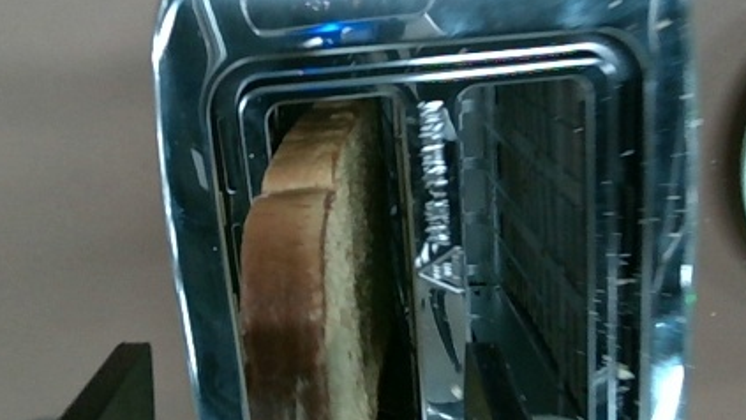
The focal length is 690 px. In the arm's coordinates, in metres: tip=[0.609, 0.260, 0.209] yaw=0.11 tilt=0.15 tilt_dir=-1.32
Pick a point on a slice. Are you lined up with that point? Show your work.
Slice: at (316, 295)
Going straight down, the gripper lands at: (308, 368)
Error right in the image: about 0.004 m
Error up in the image: about 0.025 m
Image right, in the arm's axes = (cos(yaw), sin(yaw)) = (cos(0.11), sin(0.11)) = (0.994, 0.110)
Image up, in the arm's axes = (-sin(yaw), cos(yaw)) = (-0.110, 0.994)
Move = error right * image right + error up * image up = 0.004 * (0.994, 0.110) + 0.025 * (-0.110, 0.994) = (0.001, 0.025) m
New position = tip + move = (0.609, 0.260) + (0.001, 0.025) = (0.610, 0.285) m
Distance to move = sqrt(0.001^2 + 0.025^2) = 0.025 m
Lined up (within 0.02 m)? 0.025 >= 0.02, so no
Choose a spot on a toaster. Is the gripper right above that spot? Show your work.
Toaster: at (505, 6)
Going straight down, the gripper lands at: (308, 368)
Error right in the image: about 0.052 m
Error up in the image: about 0.083 m
Image right, in the arm's axes = (cos(yaw), sin(yaw)) = (cos(0.11), sin(0.11)) = (0.994, 0.110)
Image up, in the arm's axes = (-sin(yaw), cos(yaw)) = (-0.110, 0.994)
Move = error right * image right + error up * image up = 0.052 * (0.994, 0.110) + 0.083 * (-0.110, 0.994) = (0.043, 0.088) m
New position = tip + move = (0.609, 0.260) + (0.043, 0.088) = (0.652, 0.348) m
Distance to move = sqrt(0.043^2 + 0.088^2) = 0.098 m
Lined up (within 0.02 m)? 0.098 >= 0.02, so no
